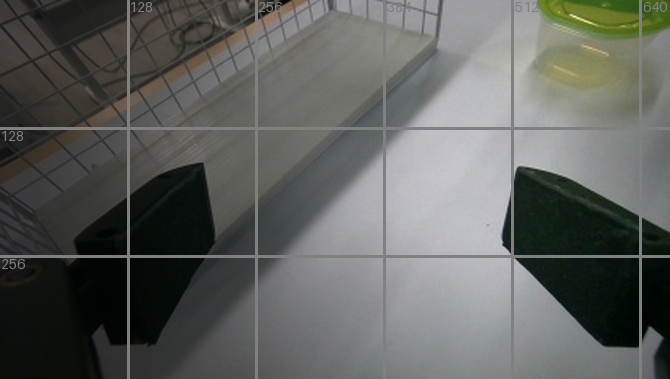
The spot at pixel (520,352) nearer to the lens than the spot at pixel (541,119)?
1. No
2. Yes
2.
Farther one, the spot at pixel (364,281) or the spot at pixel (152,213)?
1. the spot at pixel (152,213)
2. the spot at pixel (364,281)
2.
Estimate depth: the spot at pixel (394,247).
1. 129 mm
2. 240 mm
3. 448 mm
2.
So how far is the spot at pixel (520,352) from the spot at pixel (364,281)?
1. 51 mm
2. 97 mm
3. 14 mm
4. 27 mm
2.
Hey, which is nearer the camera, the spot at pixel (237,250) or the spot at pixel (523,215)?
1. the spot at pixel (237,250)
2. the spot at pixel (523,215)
2.
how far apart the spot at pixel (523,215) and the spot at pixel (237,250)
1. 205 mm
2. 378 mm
1.
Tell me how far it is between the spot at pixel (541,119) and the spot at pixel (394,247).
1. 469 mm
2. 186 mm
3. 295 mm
2.
